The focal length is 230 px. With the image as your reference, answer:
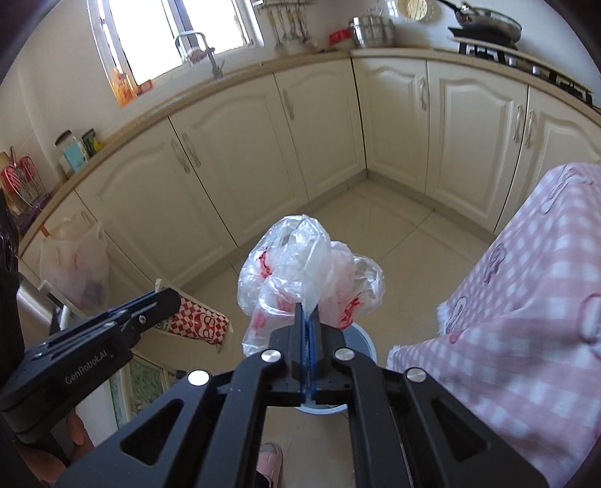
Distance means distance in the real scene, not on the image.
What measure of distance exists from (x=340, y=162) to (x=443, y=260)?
719mm

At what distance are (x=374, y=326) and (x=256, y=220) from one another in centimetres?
69.1

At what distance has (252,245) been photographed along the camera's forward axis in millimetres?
1137

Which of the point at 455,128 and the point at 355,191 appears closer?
the point at 455,128

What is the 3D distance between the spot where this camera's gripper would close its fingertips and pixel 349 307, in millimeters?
27

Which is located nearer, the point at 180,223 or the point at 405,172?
the point at 180,223

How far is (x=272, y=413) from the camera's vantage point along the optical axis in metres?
0.63

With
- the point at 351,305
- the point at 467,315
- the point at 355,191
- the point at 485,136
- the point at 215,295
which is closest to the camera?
the point at 351,305

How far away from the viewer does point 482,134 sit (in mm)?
584

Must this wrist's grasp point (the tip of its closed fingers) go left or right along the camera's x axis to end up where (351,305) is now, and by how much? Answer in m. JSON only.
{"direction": "right", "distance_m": 0.028}

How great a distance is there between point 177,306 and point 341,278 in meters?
0.12

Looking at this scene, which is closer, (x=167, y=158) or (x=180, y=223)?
(x=167, y=158)

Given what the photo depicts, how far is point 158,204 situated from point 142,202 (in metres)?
0.07

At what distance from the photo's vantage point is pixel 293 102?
2.702ft

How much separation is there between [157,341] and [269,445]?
724mm

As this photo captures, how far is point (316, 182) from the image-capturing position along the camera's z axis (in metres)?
1.15

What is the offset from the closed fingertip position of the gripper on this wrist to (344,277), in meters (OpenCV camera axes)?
(0.023, -0.021, 0.004)

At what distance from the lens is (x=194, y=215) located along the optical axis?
863 millimetres

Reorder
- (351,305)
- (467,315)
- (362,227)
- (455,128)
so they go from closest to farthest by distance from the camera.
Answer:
(351,305) → (467,315) → (455,128) → (362,227)

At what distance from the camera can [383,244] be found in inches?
39.41

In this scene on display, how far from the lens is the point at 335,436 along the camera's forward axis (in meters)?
0.54

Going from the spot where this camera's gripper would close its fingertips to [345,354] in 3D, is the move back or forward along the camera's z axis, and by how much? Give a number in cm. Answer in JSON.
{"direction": "back", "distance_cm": 5.0}

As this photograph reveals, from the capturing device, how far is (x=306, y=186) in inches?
44.42

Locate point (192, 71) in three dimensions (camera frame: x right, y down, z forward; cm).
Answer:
(-62.6, -102.1, 90.0)

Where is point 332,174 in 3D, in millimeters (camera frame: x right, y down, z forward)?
(160, -410, 1186)

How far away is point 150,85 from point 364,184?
1.41 m

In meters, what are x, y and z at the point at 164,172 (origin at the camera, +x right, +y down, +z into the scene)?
(-0.498, -0.286, 0.693)
